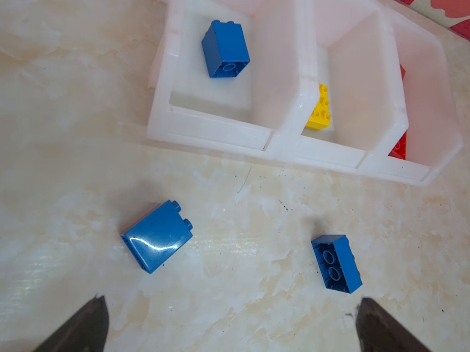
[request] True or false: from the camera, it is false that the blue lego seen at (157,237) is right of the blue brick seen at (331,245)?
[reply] true
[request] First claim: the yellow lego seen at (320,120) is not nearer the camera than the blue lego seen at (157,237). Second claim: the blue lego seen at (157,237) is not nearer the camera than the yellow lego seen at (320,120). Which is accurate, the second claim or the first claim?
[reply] the first claim
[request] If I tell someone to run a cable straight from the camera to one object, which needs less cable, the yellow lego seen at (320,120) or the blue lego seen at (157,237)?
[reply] the blue lego
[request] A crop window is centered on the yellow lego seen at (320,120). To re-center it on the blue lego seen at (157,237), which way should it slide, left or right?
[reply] left
